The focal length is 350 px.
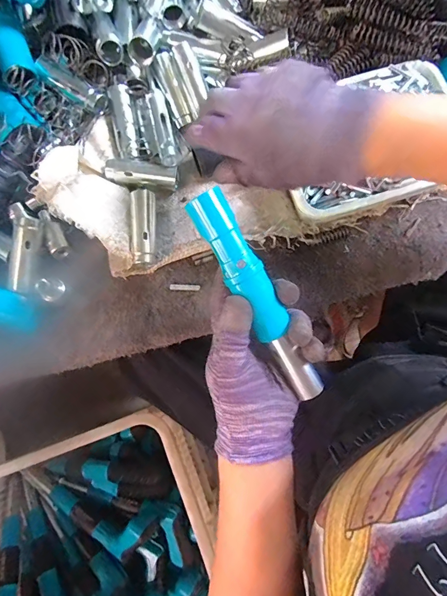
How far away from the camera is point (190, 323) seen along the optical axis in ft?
1.112

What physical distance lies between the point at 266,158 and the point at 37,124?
0.230 meters

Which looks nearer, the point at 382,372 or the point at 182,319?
the point at 182,319

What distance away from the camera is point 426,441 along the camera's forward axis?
0.227 metres

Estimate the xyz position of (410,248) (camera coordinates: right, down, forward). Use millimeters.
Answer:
(183, -48, 346)

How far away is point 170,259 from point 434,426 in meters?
0.252

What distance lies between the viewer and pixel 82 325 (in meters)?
0.341

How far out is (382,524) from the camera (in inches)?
7.72

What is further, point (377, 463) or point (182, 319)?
point (182, 319)

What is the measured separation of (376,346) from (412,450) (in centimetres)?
26.9

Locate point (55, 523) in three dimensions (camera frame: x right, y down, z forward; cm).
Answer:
(-34.2, 46.0, 71.8)

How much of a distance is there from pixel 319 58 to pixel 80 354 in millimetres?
367

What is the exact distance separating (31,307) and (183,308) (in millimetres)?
144

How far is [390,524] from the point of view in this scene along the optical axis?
0.194 meters

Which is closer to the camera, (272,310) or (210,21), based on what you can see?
(272,310)

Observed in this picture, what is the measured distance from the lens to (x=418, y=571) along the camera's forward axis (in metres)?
0.166

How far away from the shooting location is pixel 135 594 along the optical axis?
0.662 metres

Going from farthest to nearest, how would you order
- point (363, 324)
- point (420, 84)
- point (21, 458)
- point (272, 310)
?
point (363, 324) → point (21, 458) → point (420, 84) → point (272, 310)

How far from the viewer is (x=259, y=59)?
0.341m

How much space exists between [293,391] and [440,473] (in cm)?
11.0

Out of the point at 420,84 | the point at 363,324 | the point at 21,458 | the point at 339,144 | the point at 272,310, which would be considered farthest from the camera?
the point at 363,324

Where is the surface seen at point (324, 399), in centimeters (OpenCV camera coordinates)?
(11.6, 11.7, 40.8)

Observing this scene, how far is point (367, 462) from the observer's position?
0.795 ft
